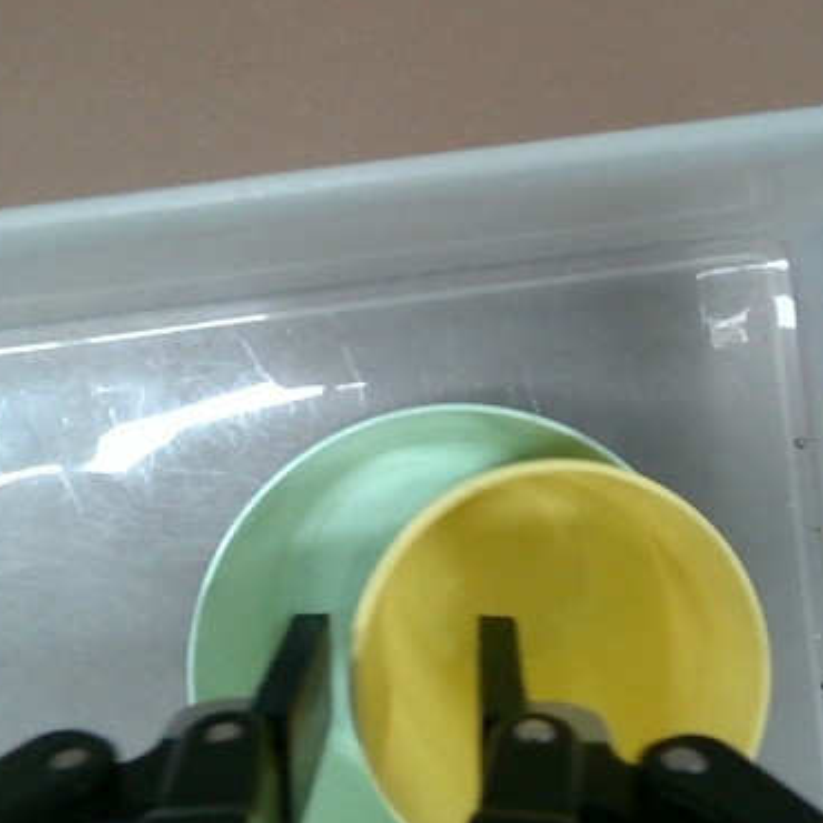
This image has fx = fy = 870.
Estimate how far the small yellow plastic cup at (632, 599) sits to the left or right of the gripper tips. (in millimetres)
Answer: Best guess: 51 millimetres to the right.
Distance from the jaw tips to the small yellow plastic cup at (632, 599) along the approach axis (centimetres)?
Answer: Around 3 centimetres to go.
